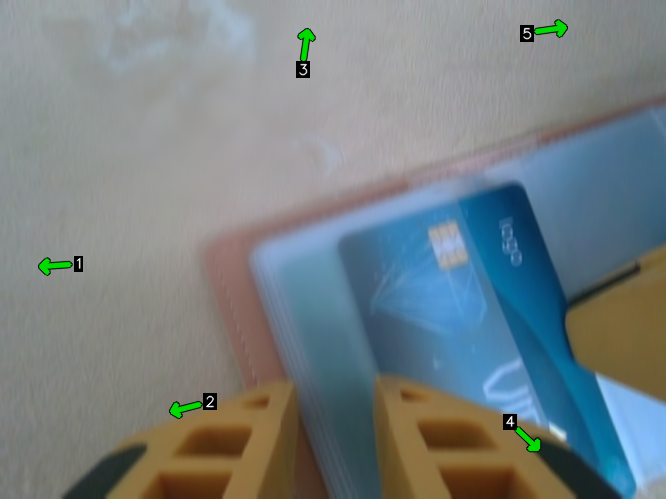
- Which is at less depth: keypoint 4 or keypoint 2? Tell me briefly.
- Keypoint 4, I think.
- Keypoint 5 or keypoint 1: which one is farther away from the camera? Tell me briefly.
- I'd go with keypoint 5.
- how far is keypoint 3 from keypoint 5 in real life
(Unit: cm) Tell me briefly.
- 8.4 cm
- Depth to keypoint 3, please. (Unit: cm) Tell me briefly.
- Depth: 11.7 cm.
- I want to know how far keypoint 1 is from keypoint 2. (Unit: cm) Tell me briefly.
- Just about 4.8 cm.
